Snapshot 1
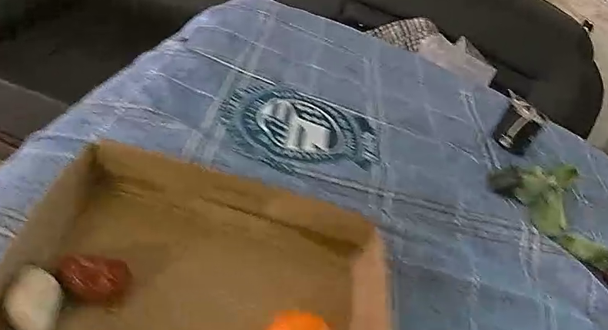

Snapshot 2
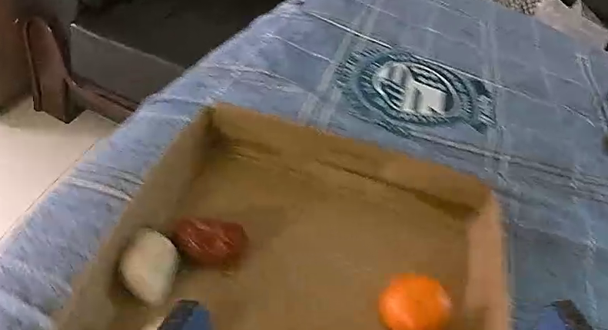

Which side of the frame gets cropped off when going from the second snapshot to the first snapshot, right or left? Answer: left
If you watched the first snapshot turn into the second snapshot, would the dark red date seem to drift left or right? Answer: right
